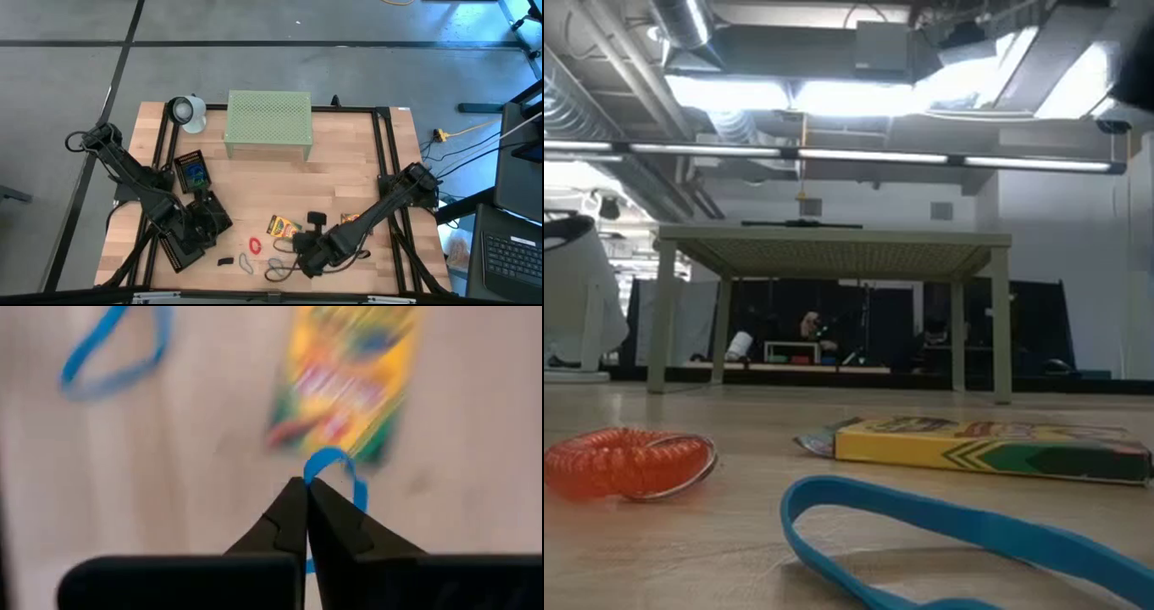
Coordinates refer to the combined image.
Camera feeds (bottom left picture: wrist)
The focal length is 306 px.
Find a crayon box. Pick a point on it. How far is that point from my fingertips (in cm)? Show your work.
Where the fingertips would meet: at (309, 491), depth: about 10.9 cm
Crayon box: at (350, 366), depth: about 17.6 cm
Ahead = object depth - fingertip depth = 17.6 - 10.9 = 6.7 cm
Right of the fingertips: about 3.1 cm
Down from the fingertips: about -6.1 cm
Straight-line distance = sqrt(ahead^2 + right^2 + down^2) = sqrt(6.7^2 + 3.1^2 + (-6.1)^2) = 9.6 cm
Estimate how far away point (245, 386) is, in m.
0.180
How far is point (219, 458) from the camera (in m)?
0.178
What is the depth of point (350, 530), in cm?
6.7
